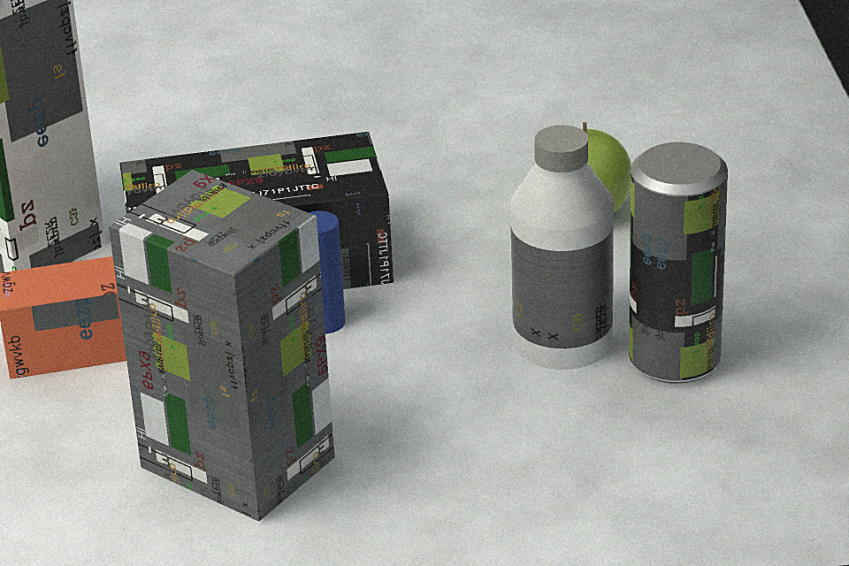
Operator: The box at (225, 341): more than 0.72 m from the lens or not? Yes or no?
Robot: yes
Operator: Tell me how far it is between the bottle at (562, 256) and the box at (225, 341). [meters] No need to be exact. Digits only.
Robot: 0.2
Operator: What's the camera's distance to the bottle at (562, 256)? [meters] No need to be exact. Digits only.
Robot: 1.3
